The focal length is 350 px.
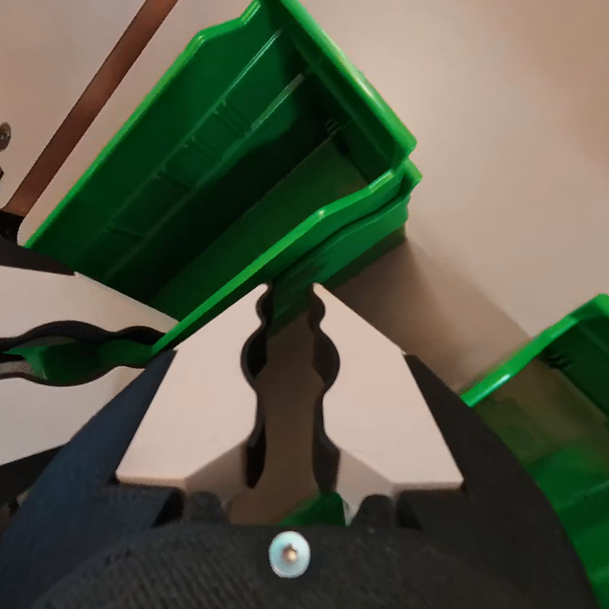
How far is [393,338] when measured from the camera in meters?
0.235

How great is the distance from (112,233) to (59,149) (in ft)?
0.898

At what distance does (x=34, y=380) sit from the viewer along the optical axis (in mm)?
108

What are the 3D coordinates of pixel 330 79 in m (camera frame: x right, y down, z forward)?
(0.010, -0.093, 0.148)

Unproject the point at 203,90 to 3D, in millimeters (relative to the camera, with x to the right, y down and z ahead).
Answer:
(-50, -105, 172)

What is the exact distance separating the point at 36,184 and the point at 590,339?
1.714 ft

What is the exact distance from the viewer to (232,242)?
0.270 m

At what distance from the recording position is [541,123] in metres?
0.213

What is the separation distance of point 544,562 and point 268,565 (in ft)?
0.137

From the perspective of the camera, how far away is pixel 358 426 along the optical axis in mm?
73

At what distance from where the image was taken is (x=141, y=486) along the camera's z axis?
0.060 metres

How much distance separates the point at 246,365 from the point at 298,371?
0.170 m

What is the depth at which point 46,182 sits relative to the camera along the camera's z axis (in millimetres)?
401

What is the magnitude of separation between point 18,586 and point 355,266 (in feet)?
0.632

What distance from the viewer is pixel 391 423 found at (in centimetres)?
7.4

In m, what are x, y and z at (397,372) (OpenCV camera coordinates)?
(0.023, 0.017, 0.088)

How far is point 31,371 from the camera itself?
0.719 feet
